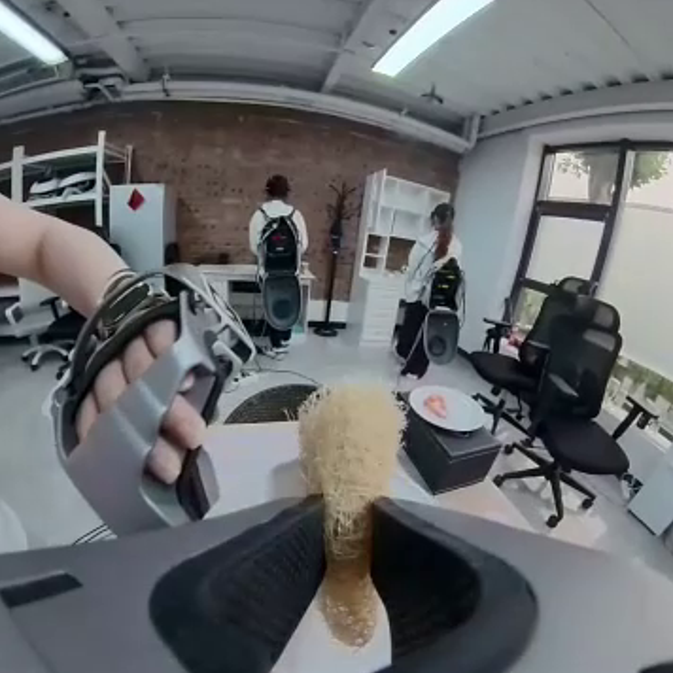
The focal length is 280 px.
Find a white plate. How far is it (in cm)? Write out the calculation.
Pixel: (465, 414)
Opposite edges: (409, 399), (483, 417)
Size in the image = sqrt((483 - 409)**2 + (417 - 399)**2) = 76 px
True size ~ 14.9 cm
Distance = focal length * true size / size in the image = 280 * 14.9 / 76 = 54.9 cm
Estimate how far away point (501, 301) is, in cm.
295.3
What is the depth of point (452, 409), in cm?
54.5
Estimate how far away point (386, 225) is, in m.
3.160
